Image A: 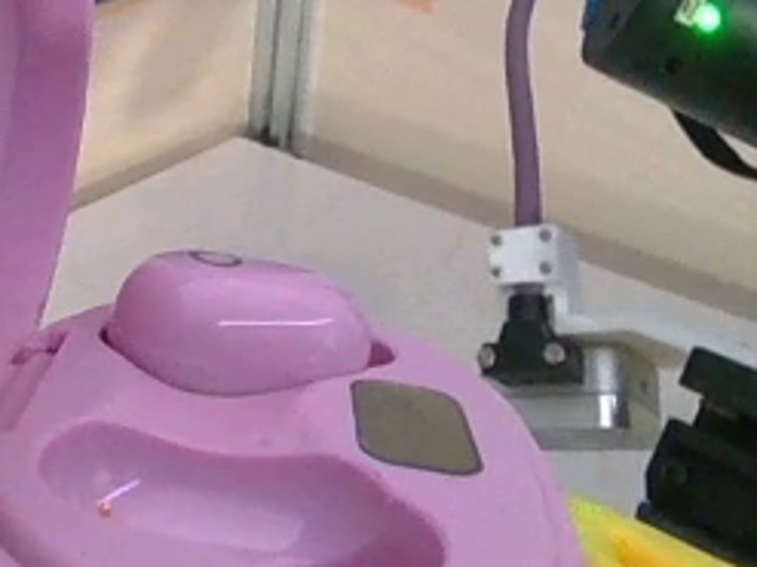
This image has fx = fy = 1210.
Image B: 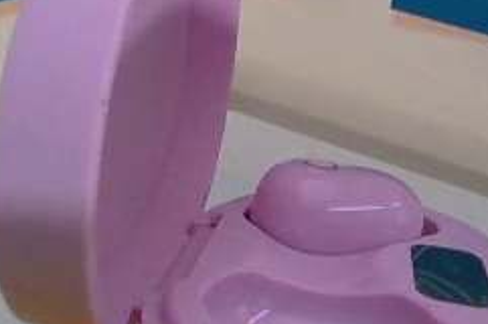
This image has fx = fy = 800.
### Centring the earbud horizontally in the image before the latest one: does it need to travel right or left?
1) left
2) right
2) right

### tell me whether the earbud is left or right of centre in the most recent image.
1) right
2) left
1) right

